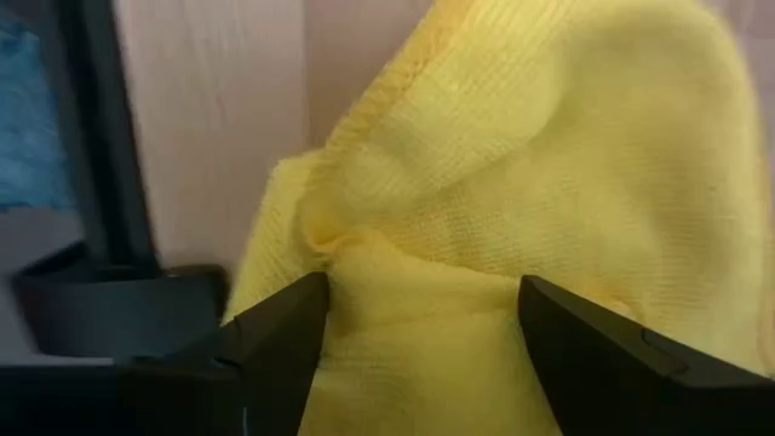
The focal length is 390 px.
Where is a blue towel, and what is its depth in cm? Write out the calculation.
Pixel: (33, 162)
Endpoints: (36, 38), (36, 206)
Apparent size = 206 - 38 = 168 px
True size ≈ 4.5 cm
Distance from the camera = focal length * true size / apparent size = 390 * 4.5 / 168 = 10.4 cm
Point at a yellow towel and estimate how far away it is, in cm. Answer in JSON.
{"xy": [541, 151], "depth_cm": 10.3}
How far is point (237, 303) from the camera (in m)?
0.10
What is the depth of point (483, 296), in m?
0.10
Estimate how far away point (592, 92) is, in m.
0.10
